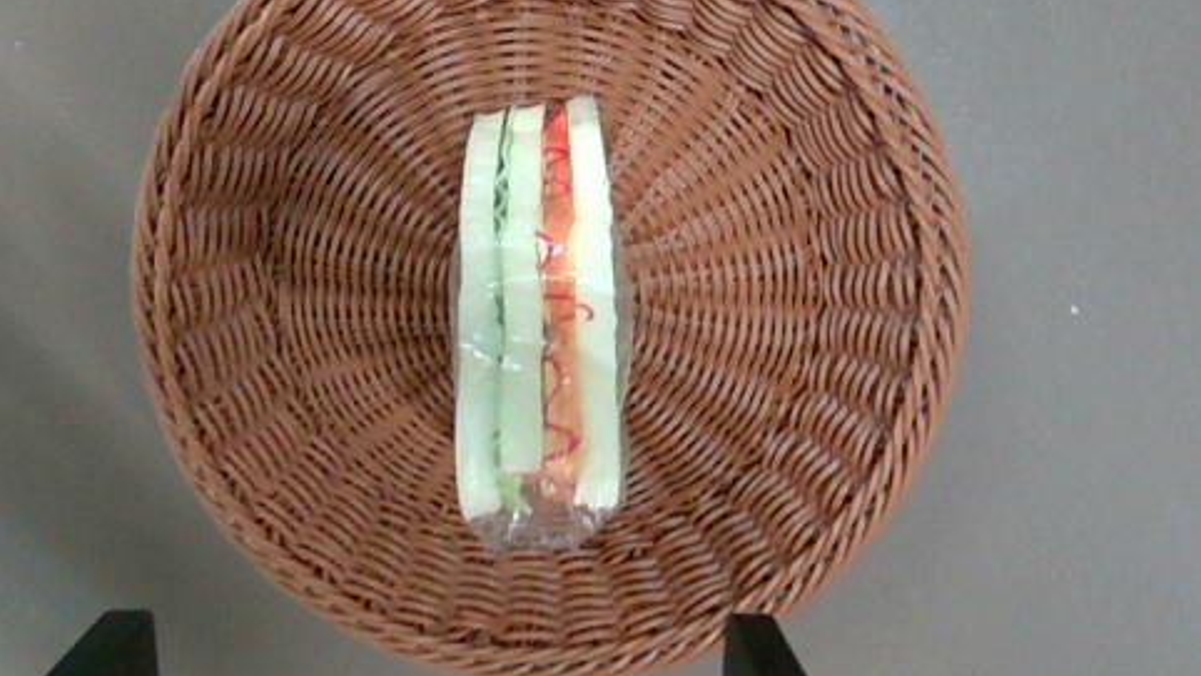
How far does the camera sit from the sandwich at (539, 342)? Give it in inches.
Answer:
approx. 11.6 in
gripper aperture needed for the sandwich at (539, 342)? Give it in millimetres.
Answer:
approx. 52 mm
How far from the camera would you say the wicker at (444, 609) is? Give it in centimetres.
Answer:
approx. 38.4 cm
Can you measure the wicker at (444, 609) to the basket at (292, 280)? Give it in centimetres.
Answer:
approx. 14.5 cm
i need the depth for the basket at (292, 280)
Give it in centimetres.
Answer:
approx. 38.9 cm
